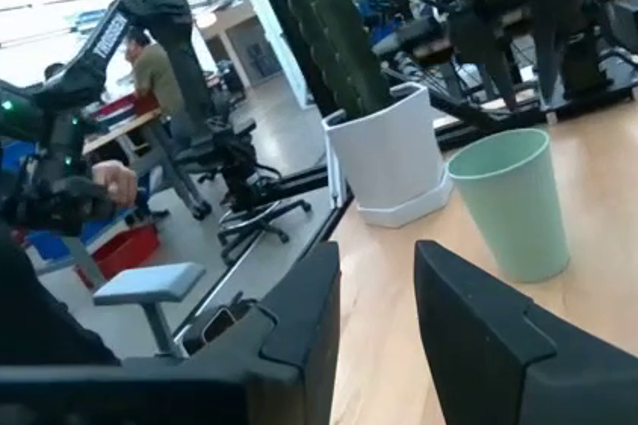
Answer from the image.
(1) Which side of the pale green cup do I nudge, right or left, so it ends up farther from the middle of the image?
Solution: left
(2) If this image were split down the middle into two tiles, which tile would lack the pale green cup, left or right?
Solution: left
